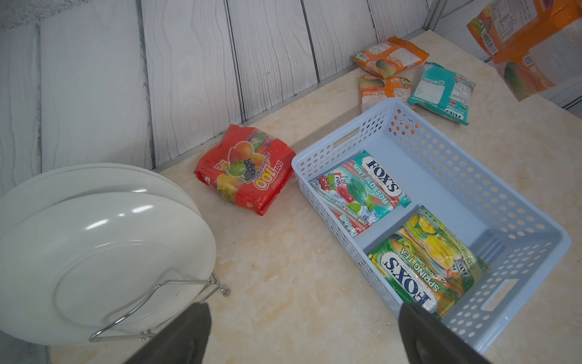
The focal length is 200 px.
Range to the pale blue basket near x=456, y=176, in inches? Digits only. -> 14.2
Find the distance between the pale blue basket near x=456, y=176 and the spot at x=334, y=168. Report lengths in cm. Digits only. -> 21.5
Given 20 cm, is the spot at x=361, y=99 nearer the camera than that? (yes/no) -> no
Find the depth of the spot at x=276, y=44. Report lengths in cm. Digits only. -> 42.6
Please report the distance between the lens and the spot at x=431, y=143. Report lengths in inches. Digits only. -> 14.5
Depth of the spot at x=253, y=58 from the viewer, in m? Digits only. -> 0.418
